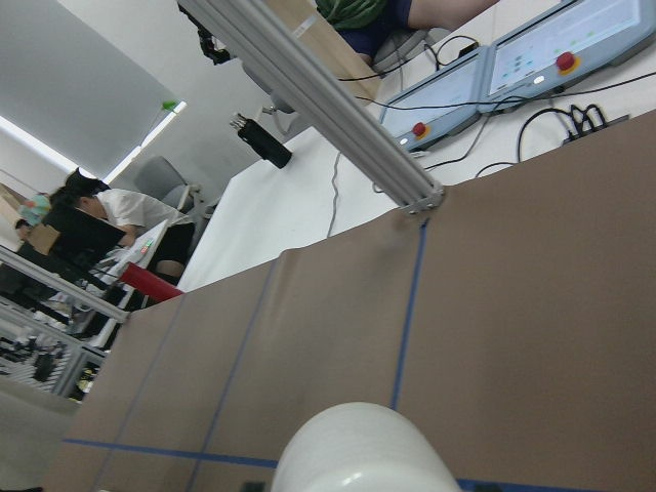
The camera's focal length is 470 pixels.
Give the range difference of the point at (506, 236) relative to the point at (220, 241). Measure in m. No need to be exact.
-1.05 meters
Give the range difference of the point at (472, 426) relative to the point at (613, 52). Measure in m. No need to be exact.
-0.26 meters
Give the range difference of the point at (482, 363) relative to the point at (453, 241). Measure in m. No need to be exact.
-0.13 meters
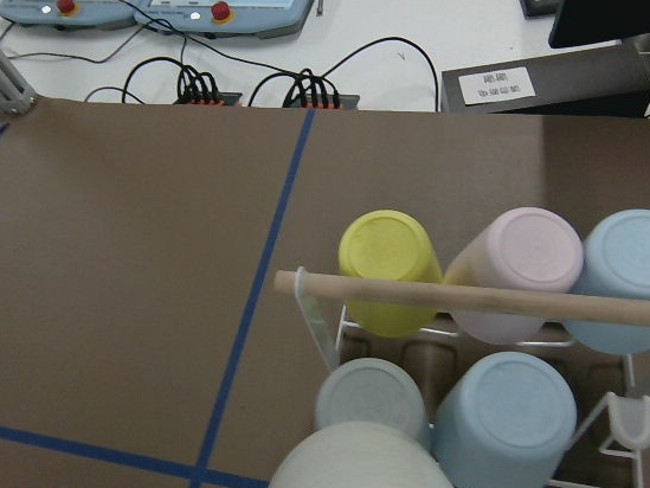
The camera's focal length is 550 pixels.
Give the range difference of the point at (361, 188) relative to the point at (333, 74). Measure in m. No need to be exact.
-0.24 meters
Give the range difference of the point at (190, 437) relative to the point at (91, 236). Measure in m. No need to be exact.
-0.13 meters
